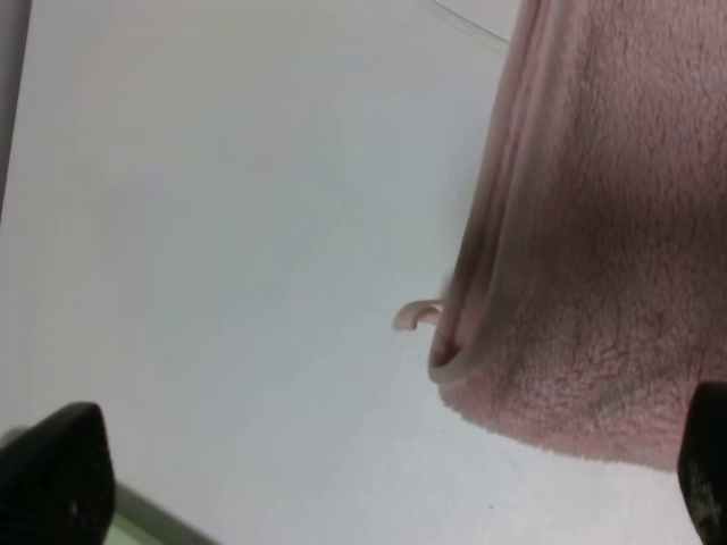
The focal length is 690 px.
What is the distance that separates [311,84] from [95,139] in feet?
0.41

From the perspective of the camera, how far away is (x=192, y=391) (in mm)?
289

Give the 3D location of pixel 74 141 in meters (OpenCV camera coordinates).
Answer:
(-0.136, -0.060, 0.330)

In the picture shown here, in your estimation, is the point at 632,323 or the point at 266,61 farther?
the point at 266,61

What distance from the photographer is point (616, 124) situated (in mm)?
200

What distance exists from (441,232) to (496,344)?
4.1cm

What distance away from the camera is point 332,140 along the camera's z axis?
0.25m

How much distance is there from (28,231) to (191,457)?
151 mm

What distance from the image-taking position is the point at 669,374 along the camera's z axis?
0.19 m

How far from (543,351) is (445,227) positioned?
1.98 inches

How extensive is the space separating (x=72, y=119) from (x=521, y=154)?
22.2 cm

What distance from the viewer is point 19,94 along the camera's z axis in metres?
0.35

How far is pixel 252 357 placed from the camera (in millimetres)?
272

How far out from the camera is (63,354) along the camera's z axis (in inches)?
13.28

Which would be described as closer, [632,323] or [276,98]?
[632,323]

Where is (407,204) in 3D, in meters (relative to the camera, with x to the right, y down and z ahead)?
(0.015, -0.021, 0.233)

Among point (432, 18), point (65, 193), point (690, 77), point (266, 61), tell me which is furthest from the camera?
point (65, 193)

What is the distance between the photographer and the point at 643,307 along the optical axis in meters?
0.20

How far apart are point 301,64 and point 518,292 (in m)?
0.12

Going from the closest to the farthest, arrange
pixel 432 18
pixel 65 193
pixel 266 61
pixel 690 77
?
pixel 690 77 < pixel 432 18 < pixel 266 61 < pixel 65 193

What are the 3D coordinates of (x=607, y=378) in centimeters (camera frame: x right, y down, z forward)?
(7.1, 3.2, 20.1)

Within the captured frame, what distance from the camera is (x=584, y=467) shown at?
209 mm

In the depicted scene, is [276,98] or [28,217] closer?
[276,98]
